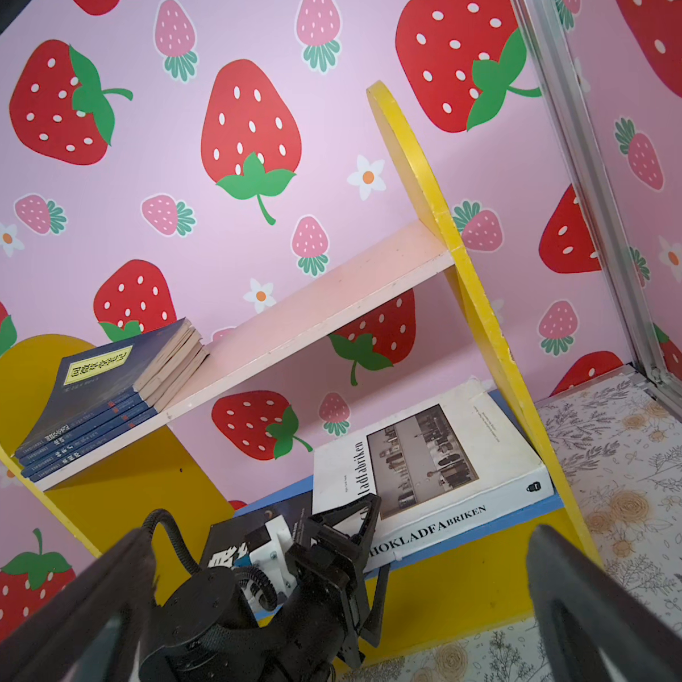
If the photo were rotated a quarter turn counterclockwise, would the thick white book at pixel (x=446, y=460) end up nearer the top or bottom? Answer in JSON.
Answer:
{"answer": "top"}
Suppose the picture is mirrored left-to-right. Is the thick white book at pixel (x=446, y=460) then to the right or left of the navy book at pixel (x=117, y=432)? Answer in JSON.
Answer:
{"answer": "left"}
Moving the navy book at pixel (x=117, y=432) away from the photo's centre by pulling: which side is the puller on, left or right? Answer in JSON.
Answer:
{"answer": "left"}
